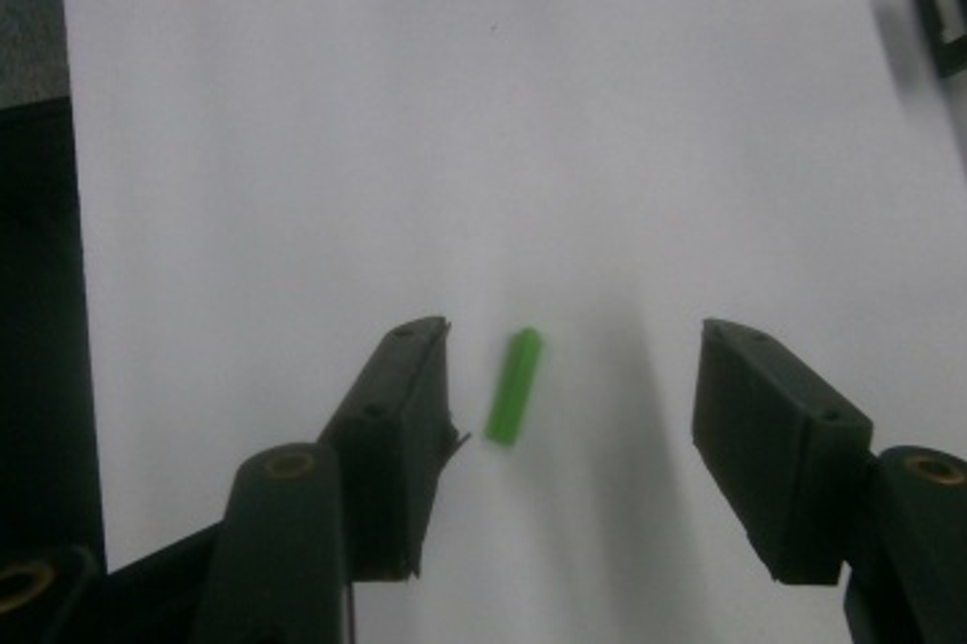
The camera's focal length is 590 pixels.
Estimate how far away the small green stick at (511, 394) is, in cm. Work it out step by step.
Real size ~ 2.6 cm
Endpoints: (498, 444), (530, 327)
Size in pixels = sqrt((530 - 498)**2 + (444 - 327)**2) = 121 px
Distance from the camera = focal length * real size / size in pixels = 590 * 2.6 / 121 = 12.7 cm
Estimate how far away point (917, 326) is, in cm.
12.9
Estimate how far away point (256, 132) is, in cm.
13.8
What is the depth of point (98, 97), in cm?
14.0
